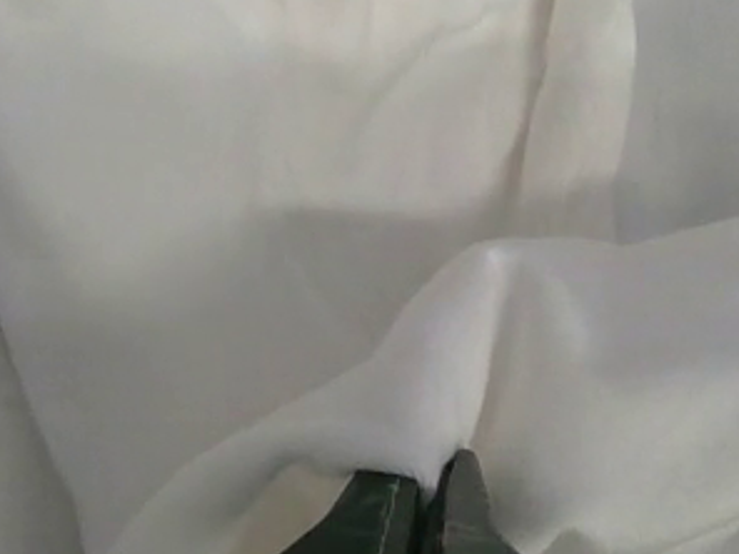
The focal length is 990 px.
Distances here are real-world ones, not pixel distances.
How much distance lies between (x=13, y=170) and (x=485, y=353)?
4.13 inches

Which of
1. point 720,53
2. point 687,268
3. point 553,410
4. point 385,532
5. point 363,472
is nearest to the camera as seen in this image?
point 385,532

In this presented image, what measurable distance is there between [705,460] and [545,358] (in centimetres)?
4.7

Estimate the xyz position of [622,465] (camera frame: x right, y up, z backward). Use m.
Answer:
(0.049, -0.036, -0.184)

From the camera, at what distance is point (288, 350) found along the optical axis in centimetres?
25.9

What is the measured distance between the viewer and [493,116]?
0.30 m

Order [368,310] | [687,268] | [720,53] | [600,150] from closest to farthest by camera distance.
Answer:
[687,268], [368,310], [600,150], [720,53]

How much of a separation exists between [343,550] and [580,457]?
0.09m

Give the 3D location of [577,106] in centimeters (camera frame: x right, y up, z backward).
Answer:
(6.7, 5.4, -31.4)

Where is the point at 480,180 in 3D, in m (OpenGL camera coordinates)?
(0.034, 0.029, -0.302)

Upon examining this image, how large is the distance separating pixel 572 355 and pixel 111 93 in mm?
113

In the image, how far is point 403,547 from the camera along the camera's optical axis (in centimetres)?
10.0

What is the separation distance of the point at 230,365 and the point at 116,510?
44 mm

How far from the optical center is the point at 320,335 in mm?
265

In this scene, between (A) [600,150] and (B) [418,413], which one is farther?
(A) [600,150]

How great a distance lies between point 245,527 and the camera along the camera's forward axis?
0.15 meters

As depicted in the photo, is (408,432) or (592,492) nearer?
(408,432)

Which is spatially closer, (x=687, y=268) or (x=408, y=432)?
(x=408, y=432)

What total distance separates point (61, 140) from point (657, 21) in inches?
9.37

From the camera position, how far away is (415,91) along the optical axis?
279mm

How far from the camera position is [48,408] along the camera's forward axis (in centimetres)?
21.8

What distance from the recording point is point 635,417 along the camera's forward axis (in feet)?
0.60

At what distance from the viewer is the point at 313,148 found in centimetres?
25.7
